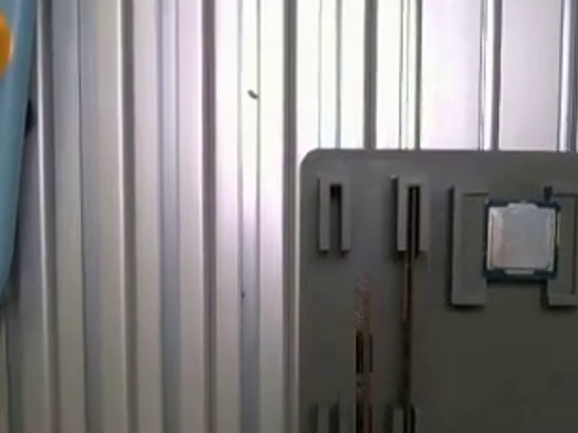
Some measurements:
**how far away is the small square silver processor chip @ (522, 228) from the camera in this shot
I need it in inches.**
13.8

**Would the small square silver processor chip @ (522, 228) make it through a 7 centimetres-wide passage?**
Yep.

